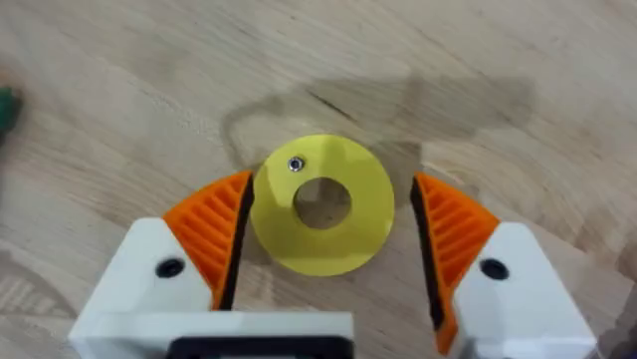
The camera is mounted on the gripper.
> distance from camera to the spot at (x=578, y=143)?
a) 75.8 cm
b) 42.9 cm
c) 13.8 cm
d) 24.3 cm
d) 24.3 cm
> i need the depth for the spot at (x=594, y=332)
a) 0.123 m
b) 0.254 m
b) 0.254 m
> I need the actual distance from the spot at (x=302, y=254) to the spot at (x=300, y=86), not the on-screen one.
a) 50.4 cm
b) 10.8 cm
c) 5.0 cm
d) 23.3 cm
b) 10.8 cm
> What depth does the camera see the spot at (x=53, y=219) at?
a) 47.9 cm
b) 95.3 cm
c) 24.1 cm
c) 24.1 cm
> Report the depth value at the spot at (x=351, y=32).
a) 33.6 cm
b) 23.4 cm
b) 23.4 cm
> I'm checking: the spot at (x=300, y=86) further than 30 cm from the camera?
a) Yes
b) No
b) No
